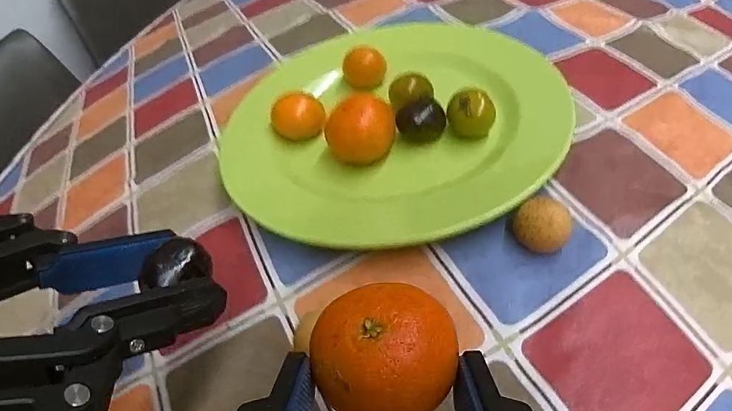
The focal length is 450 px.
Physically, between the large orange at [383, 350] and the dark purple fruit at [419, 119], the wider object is the large orange.
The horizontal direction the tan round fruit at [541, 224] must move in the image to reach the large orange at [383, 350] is left.
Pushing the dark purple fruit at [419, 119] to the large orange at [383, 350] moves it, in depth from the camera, closer
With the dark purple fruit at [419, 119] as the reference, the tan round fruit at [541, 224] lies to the right in the picture.
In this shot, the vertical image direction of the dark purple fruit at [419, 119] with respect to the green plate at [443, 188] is up.
